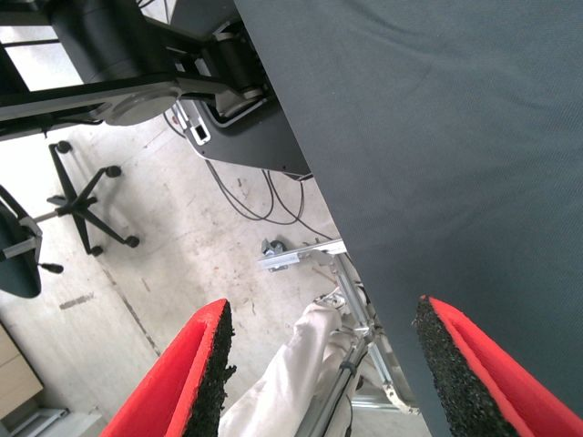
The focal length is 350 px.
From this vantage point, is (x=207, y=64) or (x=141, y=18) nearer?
(x=141, y=18)

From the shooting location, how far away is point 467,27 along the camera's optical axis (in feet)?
0.60

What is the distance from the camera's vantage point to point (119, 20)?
0.49m

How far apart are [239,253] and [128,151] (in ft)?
2.51

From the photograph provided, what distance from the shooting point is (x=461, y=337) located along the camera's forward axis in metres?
0.07

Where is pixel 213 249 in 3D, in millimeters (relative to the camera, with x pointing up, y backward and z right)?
(-128, -1749, -397)

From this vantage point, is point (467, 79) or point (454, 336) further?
point (467, 79)

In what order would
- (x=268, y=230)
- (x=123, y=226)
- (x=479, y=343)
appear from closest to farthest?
(x=479, y=343)
(x=268, y=230)
(x=123, y=226)

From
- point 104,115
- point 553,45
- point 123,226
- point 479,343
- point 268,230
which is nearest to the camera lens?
point 479,343

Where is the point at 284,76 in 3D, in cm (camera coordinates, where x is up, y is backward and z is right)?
(10.2, -24.2, -0.6)

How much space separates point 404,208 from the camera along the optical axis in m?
0.24

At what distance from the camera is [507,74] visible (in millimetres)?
184

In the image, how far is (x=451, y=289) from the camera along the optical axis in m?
0.24

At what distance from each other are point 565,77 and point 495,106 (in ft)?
0.10

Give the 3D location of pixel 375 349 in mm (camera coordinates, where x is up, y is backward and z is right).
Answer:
(-481, -1347, 316)

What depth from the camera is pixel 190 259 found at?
185.3 centimetres

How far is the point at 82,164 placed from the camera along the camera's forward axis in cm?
199.3

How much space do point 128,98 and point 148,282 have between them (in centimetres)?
183.6

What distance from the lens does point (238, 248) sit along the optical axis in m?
1.66

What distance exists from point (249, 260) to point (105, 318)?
156.6 cm

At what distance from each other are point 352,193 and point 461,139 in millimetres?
77

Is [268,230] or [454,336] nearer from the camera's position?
[454,336]

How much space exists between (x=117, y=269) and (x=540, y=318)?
2402mm
